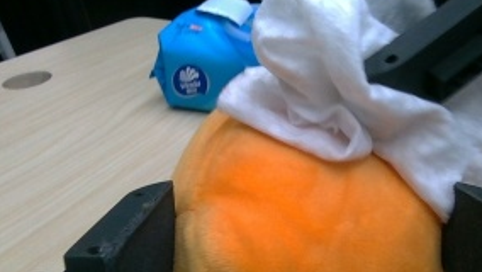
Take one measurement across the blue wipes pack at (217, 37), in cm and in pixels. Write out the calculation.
Physical size ~ 11.8 cm
Edges: (163, 92), (252, 3)
Apparent size = sqrt((252 - 163)**2 + (92 - 3)**2) = 126 px
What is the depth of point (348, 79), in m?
0.086
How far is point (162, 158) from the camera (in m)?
0.283
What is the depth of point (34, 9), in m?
1.621
